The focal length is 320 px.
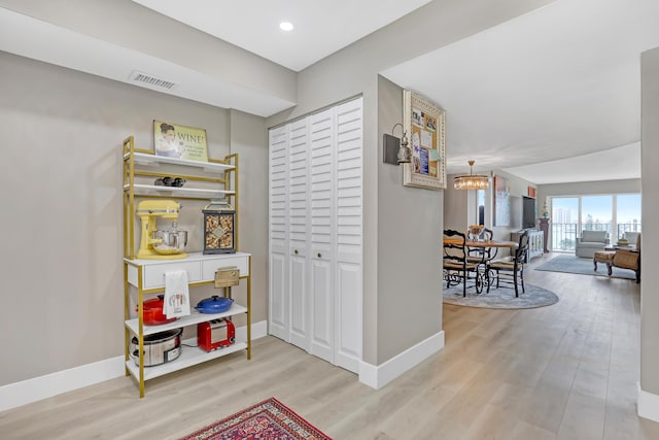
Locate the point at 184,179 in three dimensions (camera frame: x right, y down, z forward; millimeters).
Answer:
(-1265, -351, 2822)

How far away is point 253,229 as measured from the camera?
3256 millimetres

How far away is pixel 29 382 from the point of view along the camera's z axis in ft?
6.98

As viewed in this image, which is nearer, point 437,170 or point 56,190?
point 56,190

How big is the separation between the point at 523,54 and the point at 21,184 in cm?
339

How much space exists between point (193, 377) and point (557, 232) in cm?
1287

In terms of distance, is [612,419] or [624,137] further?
[624,137]

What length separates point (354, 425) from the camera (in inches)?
75.3

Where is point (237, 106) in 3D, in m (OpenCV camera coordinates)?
(-0.86, -1.06, 3.02)

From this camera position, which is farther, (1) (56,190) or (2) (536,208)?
(2) (536,208)

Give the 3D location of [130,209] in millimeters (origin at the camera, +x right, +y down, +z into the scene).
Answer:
(-1456, -75, 2359)

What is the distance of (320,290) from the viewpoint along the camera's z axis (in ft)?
9.12

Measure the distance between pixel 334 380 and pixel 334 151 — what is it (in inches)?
70.1

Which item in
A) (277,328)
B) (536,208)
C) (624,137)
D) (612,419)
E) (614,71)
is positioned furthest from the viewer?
(536,208)

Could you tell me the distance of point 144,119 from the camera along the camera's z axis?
2.63 metres

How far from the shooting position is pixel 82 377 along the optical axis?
2.32m

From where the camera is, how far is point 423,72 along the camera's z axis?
2.32m

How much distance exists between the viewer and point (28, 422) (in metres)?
1.92

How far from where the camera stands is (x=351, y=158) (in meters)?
2.52

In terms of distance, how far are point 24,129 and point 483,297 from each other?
5563 mm

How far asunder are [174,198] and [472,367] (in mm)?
2891

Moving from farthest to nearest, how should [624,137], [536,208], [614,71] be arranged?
1. [536,208]
2. [624,137]
3. [614,71]

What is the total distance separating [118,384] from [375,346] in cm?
189
